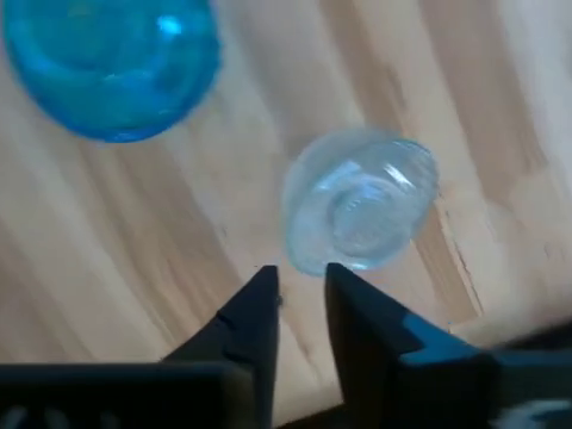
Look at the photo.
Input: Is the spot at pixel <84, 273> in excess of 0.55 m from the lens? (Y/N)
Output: N
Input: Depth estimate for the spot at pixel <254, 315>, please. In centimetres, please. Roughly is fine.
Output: about 7 cm
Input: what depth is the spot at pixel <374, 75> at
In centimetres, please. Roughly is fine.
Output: about 20 cm
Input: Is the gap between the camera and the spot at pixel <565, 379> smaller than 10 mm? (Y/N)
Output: N
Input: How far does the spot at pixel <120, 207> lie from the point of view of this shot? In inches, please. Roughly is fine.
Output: about 9 in
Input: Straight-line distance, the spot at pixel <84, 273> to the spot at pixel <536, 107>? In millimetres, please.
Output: about 273 mm
